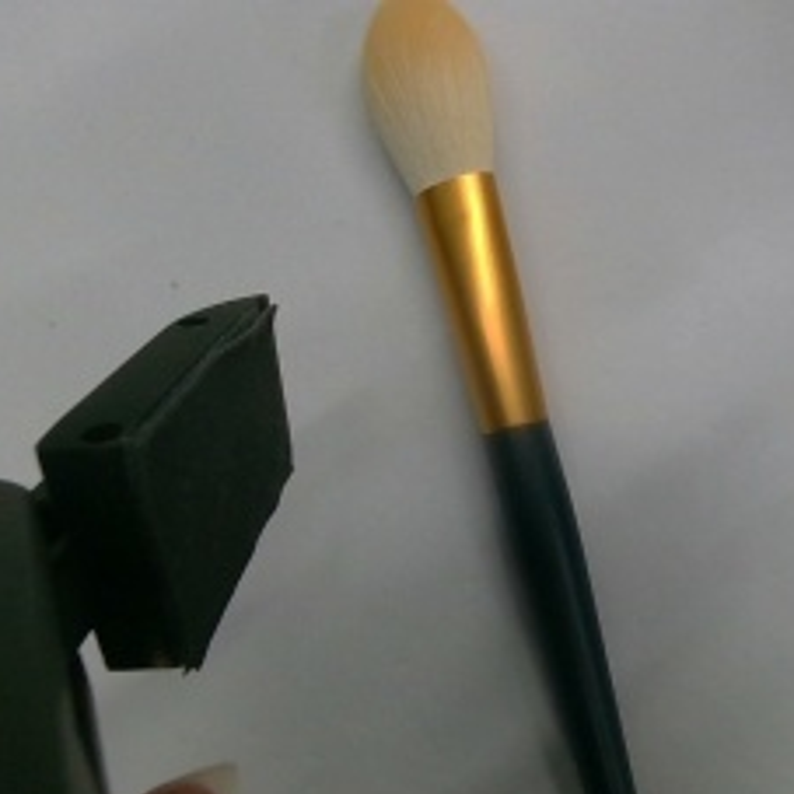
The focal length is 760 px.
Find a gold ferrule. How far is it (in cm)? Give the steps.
Position in the image: (459, 204)
Edges: (452, 181), (513, 425)
Span in the image = sqrt((513 - 452)^2 + (425 - 181)^2) = 252 px
Physical span ≈ 4.6 cm
Distance from the camera = focal length * physical span / span in the image = 760 * 4.6 / 252 = 13.9 cm
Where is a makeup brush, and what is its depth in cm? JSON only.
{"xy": [428, 85], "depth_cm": 13.8}
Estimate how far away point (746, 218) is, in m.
0.155
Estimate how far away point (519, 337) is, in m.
0.140
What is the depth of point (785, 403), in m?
0.154
